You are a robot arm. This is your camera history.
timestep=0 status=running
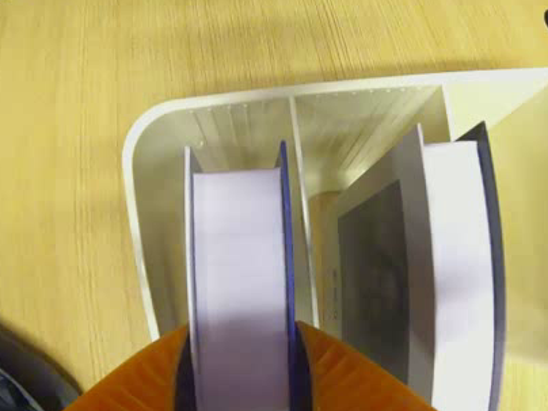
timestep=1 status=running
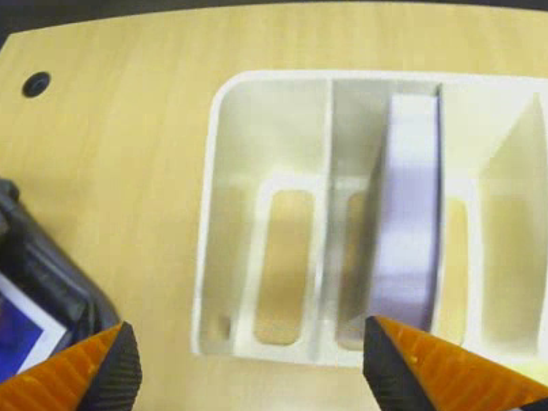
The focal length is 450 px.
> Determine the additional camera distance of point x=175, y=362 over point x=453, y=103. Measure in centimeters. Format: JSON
{"answer_cm": 11.0}
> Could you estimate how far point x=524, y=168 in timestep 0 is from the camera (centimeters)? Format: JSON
{"answer_cm": 27.2}
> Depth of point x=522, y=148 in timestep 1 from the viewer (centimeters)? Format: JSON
{"answer_cm": 32.0}
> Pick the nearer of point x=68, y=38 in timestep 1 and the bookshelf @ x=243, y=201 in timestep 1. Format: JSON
{"answer": "bookshelf @ x=243, y=201 in timestep 1"}
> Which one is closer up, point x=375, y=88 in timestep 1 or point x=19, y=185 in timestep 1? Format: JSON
{"answer": "point x=375, y=88 in timestep 1"}
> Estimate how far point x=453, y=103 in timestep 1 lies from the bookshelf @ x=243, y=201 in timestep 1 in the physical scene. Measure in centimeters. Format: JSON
{"answer_cm": 21.4}
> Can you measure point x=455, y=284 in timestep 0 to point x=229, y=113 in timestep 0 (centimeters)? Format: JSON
{"answer_cm": 14.3}
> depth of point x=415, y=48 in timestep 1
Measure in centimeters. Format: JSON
{"answer_cm": 52.1}
